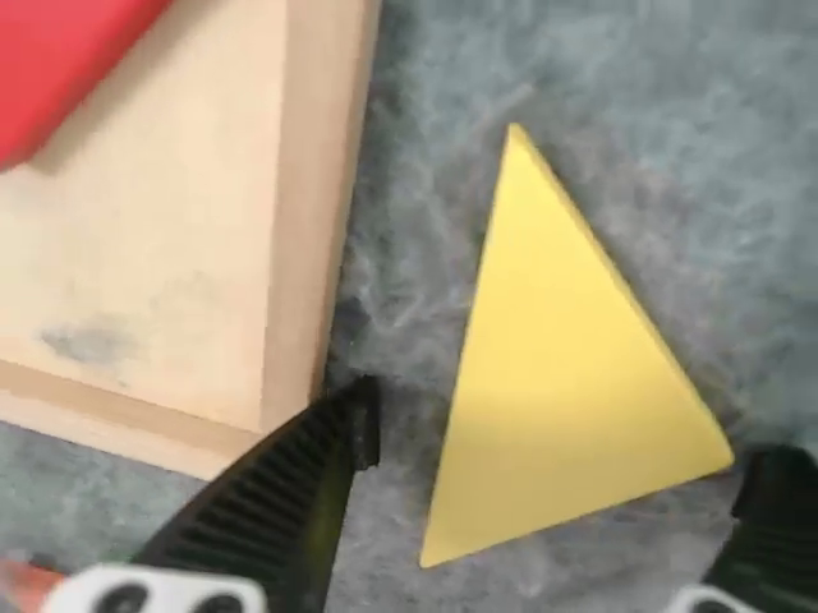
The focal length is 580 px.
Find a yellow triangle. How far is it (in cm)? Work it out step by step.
Location: (563, 345)
Endpoints: (464, 344), (697, 391)
Size in the image = √((697 − 464)² + (391 − 344)²) = 238 px
Real size ≈ 4.3 cm
Distance from the camera = focal length × real size / size in the image = 580 × 4.3 / 238 = 10.5 cm
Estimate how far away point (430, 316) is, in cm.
11.1
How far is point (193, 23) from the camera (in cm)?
8.9
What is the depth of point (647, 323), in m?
0.101
